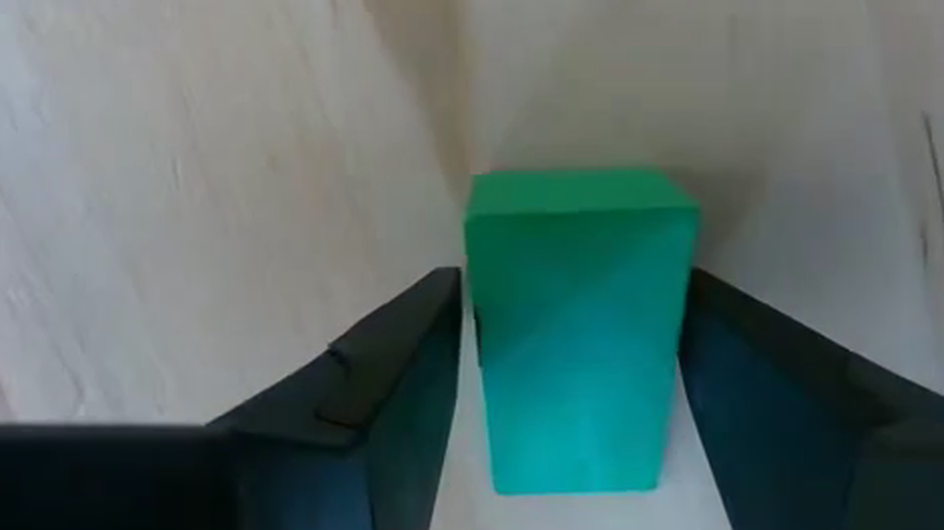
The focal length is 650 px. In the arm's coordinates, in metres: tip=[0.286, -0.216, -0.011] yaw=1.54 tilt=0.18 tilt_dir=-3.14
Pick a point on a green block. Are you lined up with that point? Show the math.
Green block: at (579, 322)
Where the gripper would land: (578, 302)
Offset right in the picture ≈ -0.001 m
Offset up in the picture ≈ 0.002 m
Picture right, in the arm's axes = (cos(yaw), sin(yaw)) = (cos(1.54), sin(1.54)) = (0.031, 1.000)
Picture up, in the arm's axes = (-sin(yaw), cos(yaw)) = (-1.000, 0.031)
Move = offset right · picture right + offset up · picture up = -0.001 · (0.031, 1.000) + 0.002 · (-1.000, 0.031) = (-0.002, -0.001) m
New position = tip + move = (0.286, -0.216) + (-0.002, -0.001) = (0.284, -0.217) m
Distance to move = √((-0.002)² + (-0.001)²) = 0.002 m
Lined up (within 0.02 m)? 0.002 < 0.02, so yes
